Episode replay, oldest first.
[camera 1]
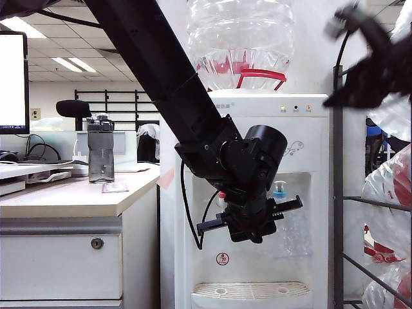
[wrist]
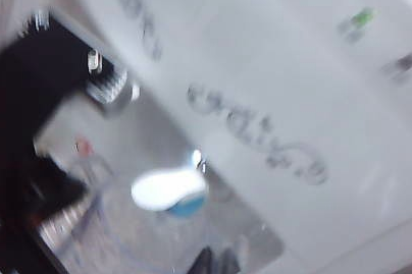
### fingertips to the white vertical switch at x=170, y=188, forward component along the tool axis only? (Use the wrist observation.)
120 millimeters

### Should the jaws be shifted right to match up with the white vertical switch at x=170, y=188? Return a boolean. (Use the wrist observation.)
False

